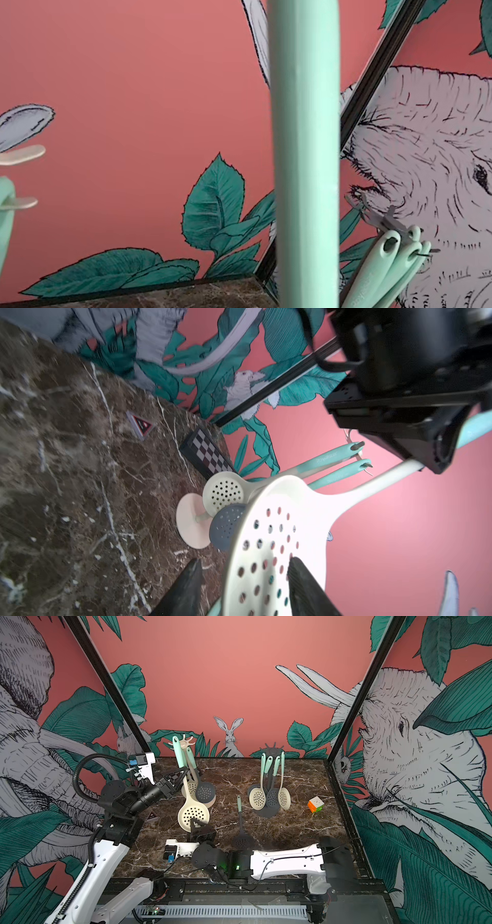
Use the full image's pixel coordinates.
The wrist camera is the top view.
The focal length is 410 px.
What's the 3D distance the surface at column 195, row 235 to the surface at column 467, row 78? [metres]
0.629 metres

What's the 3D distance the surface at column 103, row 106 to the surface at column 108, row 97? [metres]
0.013 metres

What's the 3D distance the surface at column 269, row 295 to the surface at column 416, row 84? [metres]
0.563 metres

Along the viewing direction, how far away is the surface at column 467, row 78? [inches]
30.9 inches

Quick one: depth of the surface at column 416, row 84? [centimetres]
86.2 centimetres

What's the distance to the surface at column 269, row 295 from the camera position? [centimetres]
95.9 centimetres

